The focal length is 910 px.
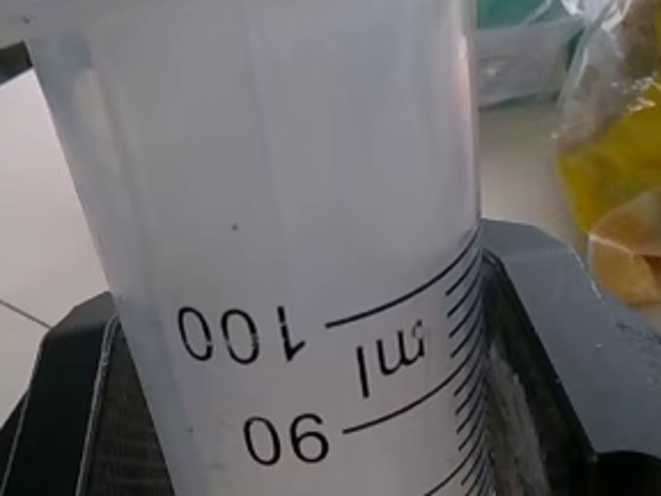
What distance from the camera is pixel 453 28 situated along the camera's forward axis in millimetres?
70

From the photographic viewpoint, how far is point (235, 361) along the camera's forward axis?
0.071 m

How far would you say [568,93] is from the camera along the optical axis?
0.378m

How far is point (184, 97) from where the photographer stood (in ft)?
0.205

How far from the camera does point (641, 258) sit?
33.7 centimetres

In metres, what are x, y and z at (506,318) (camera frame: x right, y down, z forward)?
(0.015, 0.006, 0.080)

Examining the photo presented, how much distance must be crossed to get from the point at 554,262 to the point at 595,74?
298 millimetres

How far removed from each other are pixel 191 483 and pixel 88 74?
3.8cm

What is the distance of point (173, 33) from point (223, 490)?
0.131 ft

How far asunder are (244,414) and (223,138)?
24 millimetres

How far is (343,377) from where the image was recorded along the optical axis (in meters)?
0.072

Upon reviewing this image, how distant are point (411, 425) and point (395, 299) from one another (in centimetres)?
1.2

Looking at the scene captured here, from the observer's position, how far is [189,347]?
0.072m

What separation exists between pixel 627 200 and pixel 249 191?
0.295 m

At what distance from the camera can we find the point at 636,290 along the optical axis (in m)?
0.331

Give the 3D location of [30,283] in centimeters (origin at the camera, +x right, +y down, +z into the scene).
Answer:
(-14.7, 1.8, 43.3)

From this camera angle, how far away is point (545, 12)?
429mm

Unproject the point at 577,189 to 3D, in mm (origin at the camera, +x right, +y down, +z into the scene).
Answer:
(93, -22, 356)
